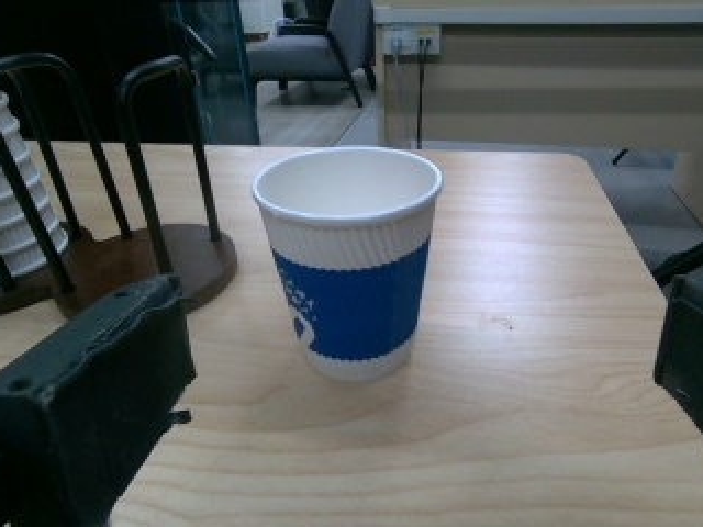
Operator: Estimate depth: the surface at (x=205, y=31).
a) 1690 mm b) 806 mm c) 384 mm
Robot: a
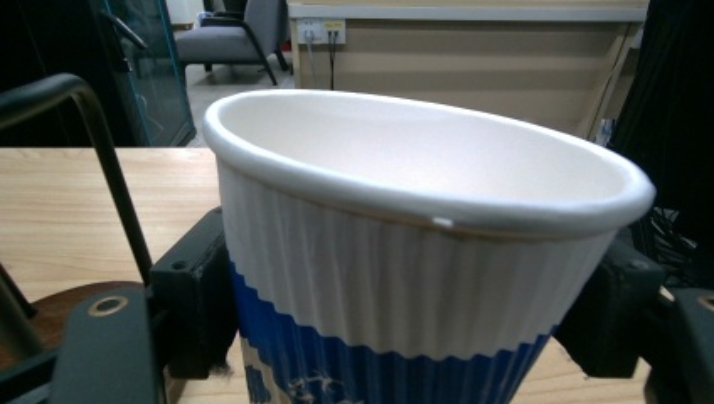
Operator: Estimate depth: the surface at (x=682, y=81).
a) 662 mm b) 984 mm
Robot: b
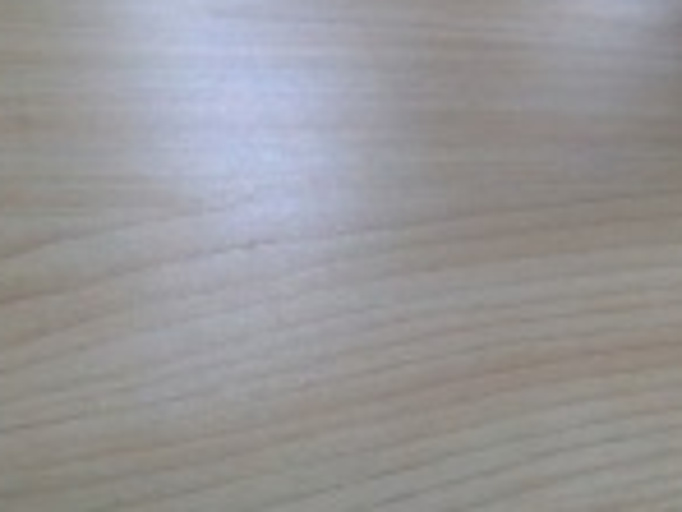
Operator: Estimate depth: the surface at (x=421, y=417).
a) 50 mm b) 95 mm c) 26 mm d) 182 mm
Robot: d
